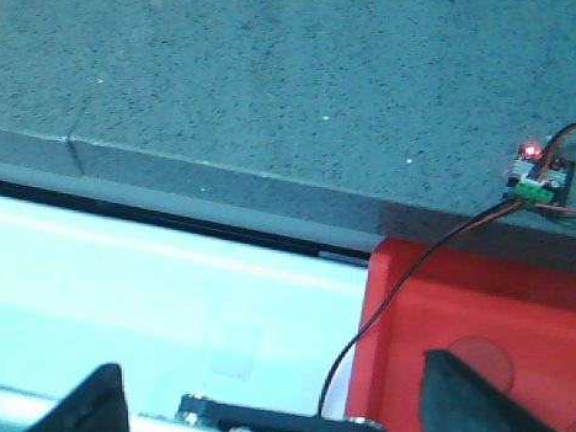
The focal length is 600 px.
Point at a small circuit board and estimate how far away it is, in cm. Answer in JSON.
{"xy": [549, 190], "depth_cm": 36.0}
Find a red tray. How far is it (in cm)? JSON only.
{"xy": [571, 344], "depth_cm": 41.7}
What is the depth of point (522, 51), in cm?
45.8
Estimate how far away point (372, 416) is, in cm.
37.3
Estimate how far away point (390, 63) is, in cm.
45.0
